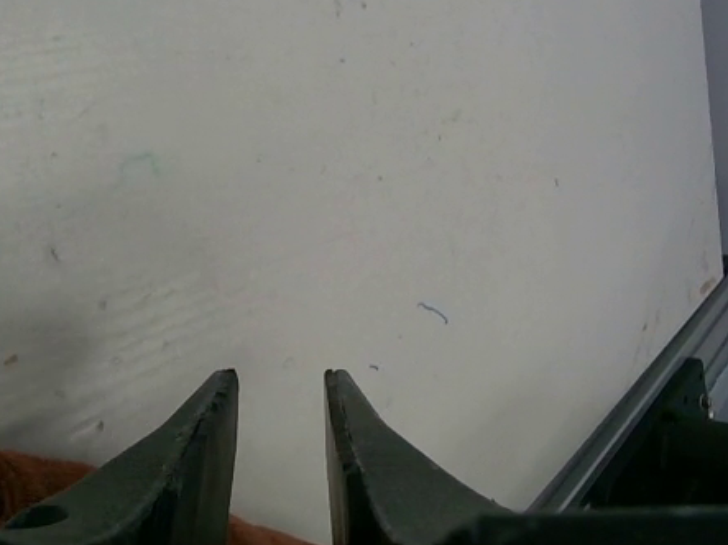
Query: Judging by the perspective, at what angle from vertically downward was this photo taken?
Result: 47°.
